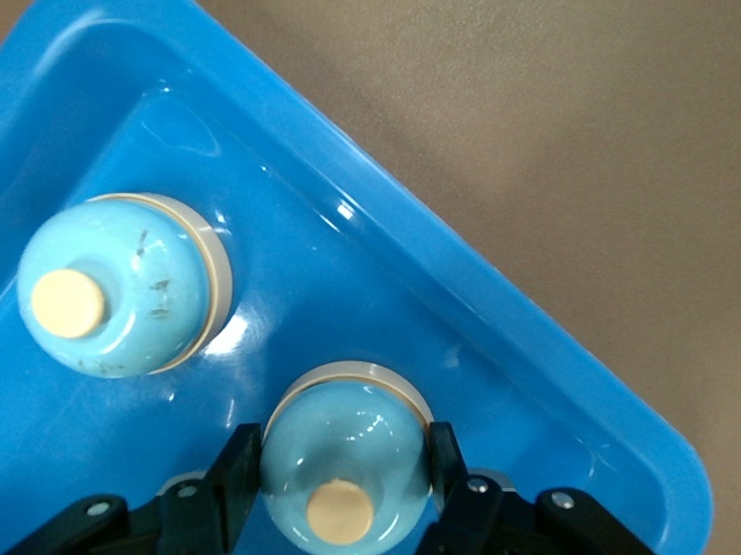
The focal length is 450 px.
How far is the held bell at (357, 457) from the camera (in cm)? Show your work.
Physical span ≈ 5.4 cm
Edges: (262, 457), (427, 457)
Apparent span = 427 - 262 = 165 px
Distance from the camera = focal length × physical span / apparent span = 450 × 5.4 / 165 = 14.7 cm
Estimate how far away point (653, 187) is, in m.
0.16
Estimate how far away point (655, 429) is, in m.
0.14
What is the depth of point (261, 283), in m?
0.17
